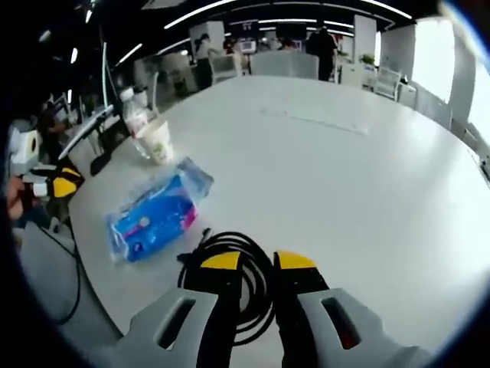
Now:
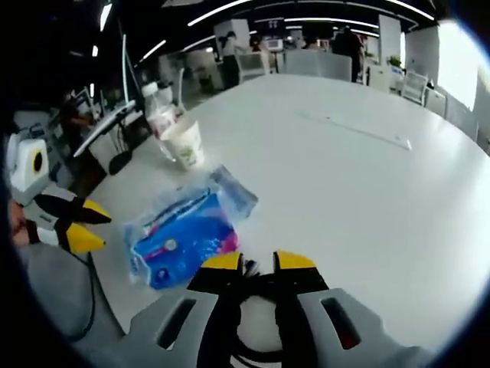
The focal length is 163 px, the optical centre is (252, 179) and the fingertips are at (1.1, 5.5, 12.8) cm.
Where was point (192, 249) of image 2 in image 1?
[161, 223]
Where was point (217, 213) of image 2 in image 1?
[180, 192]
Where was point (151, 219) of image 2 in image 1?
[128, 206]
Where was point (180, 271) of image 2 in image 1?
[151, 243]
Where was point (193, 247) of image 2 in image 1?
[162, 221]
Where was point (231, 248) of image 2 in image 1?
[191, 219]
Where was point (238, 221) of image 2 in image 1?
[198, 200]
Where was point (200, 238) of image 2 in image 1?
[167, 213]
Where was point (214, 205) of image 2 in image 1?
[177, 185]
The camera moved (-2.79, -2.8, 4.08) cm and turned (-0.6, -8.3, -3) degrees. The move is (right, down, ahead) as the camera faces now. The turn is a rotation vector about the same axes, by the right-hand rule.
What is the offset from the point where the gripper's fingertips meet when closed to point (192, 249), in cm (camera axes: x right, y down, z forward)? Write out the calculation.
In image 1: (161, 223)
Lens distortion: large, but it mostly cancels out here
Corrected for the turn = (161, 223) rotated by (0.6, 8.3, 3) degrees = (188, 214)
Shift in y = 214 - 249 = -35 px
Pixels from centre = 214 - 179 = 35 px
Depth = (focal length × move down - pixels from centre × move ahead) / shift = (163 × (-2.8) - 35 × 4.08) / (-35) = (-456.4 - 142.8) / (-35) = -599.2 / (-35) = 17.1 cm
Right of the camera ≈ -7.1 cm
Down from the camera ≈ 8.3 cm
Offset = (right, down, depth) - fingertips = (-7.1, 8.3, 17.1) - (1.1, 5.5, 12.8) = (-8.2, 2.8, 4.3) cm
Would closing now pinch that exact spot? no
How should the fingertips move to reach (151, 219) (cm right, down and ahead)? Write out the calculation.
In image 1: (128, 206)
Lens distortion: too large to triangulate
Estimated depth ≈ 21.5 cm
Right of the camera ≈ -15.9 cm
Down from the camera ≈ 6.3 cm
Offset = (right, down, depth) - fingertips = (-15.9, 6.3, 21.5) - (1.1, 5.5, 12.8) = (-17.0, 0.8, 8.7) cm
Would closing now pinch that exact spot? no
